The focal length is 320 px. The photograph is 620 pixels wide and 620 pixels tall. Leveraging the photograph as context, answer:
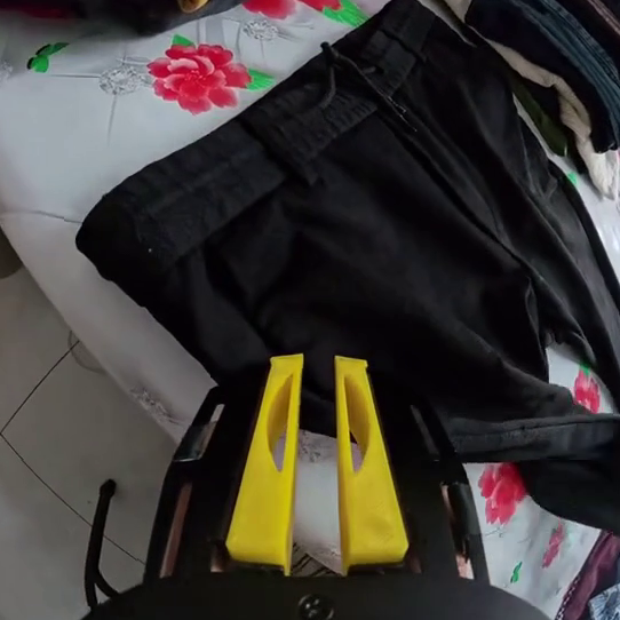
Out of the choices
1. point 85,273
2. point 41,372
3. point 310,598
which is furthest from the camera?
point 41,372

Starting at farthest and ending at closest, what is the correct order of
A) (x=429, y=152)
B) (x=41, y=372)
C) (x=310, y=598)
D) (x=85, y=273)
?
(x=41, y=372)
(x=429, y=152)
(x=85, y=273)
(x=310, y=598)

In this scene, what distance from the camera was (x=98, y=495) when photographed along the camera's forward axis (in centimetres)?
80.3

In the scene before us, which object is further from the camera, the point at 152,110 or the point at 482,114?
the point at 482,114

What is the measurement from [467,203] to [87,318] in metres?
0.316

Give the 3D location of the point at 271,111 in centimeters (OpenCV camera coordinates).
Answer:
(-2.8, -14.2, 20.8)

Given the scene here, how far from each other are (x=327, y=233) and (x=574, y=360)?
0.449m

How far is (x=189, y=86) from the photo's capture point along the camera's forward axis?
0.216 meters

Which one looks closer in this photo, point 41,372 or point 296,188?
point 296,188

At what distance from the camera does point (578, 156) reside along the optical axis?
45.0 cm

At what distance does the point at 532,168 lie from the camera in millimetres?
363

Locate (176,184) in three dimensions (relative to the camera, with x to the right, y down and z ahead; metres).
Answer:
(-0.074, -0.072, 0.167)

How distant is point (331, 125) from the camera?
223 millimetres

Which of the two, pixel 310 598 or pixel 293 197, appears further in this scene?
pixel 293 197

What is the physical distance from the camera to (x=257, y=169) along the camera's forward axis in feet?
0.655

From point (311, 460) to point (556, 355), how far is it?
0.378 metres

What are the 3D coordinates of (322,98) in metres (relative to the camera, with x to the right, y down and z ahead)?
(0.008, -0.168, 0.229)

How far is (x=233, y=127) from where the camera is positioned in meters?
0.197

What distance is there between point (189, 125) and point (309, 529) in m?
0.321

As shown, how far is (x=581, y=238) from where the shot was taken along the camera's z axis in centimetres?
41.9

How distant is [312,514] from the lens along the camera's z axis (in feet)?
0.697

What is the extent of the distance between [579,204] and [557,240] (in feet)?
0.694

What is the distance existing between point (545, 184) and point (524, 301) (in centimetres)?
24.3
